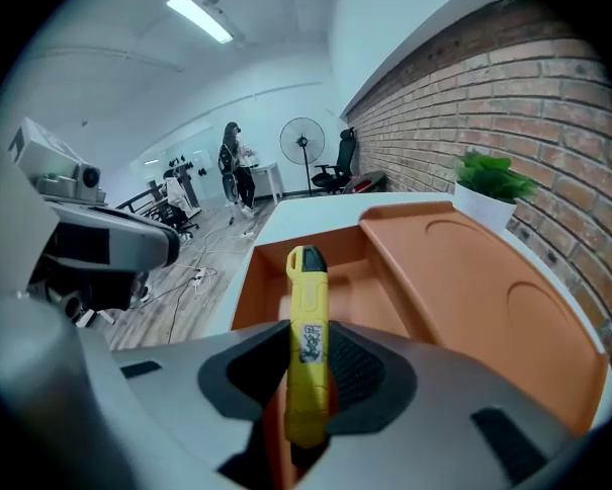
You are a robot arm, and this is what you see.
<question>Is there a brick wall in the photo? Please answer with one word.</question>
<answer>Yes</answer>
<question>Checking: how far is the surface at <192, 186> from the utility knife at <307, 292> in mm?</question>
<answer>4626 millimeters</answer>
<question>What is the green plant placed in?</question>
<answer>A white pot</answer>
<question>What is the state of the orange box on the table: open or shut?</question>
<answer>The orange box is open.</answer>
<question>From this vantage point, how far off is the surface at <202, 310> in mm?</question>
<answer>1118 millimeters</answer>
